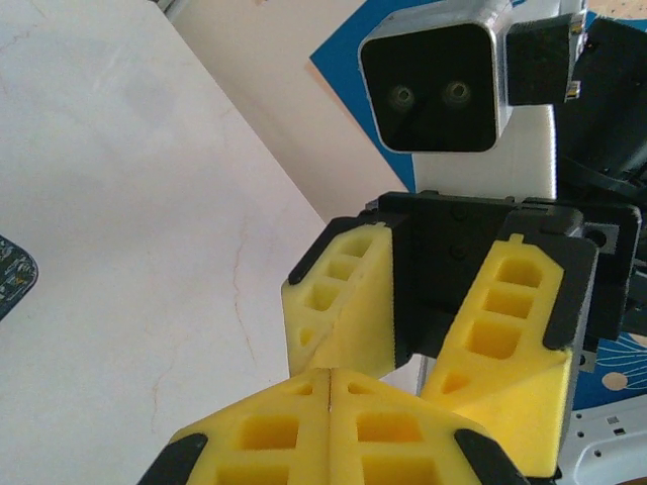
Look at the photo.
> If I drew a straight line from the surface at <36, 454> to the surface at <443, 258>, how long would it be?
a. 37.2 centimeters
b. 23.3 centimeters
b
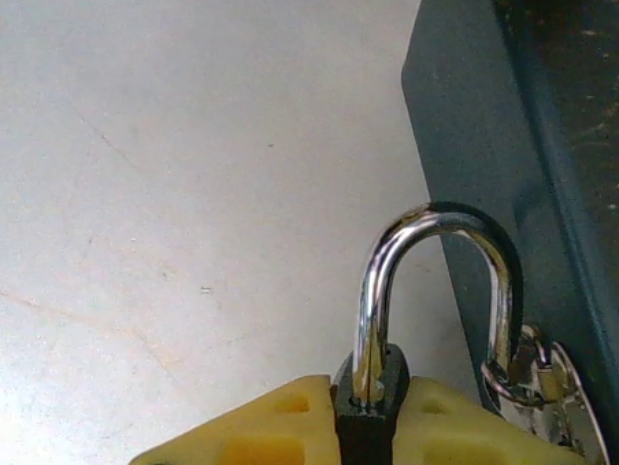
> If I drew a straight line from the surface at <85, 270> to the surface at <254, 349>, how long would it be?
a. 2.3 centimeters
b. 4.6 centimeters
b
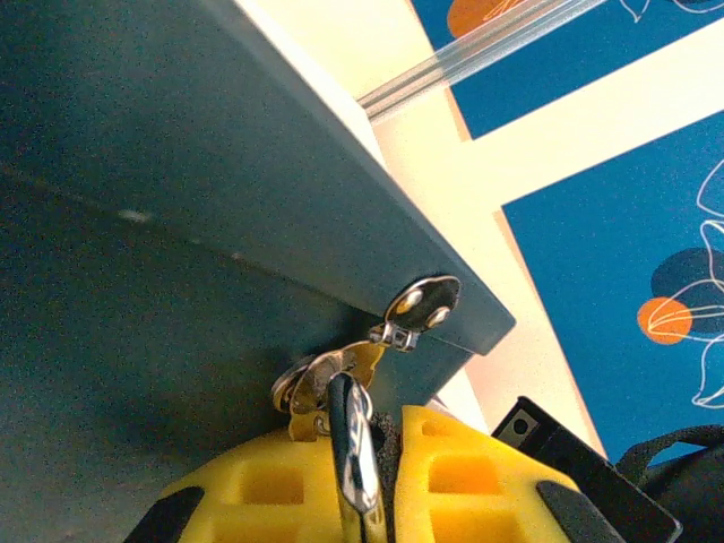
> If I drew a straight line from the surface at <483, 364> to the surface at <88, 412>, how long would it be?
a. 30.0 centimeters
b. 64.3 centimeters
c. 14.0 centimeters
b
